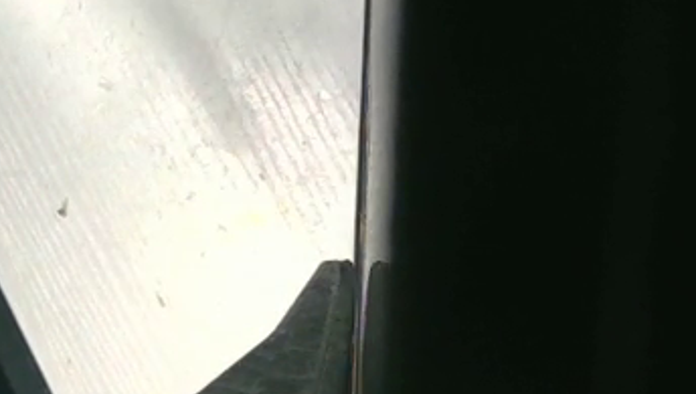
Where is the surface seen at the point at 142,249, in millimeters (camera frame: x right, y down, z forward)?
(-73, 19, 317)

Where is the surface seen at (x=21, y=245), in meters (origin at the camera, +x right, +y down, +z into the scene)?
(-0.121, 0.018, 0.331)

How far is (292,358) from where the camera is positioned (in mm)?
102

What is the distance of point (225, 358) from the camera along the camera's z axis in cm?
30.9

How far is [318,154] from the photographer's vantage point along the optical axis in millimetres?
298

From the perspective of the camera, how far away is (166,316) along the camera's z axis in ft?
1.034

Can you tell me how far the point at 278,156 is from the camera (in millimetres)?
302

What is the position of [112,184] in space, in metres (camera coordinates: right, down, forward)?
(-0.085, -0.004, 0.320)

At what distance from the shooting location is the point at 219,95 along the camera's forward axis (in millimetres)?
308

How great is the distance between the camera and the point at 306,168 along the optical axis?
0.300m

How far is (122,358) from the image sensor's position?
0.320 metres

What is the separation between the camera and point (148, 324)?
1.040ft
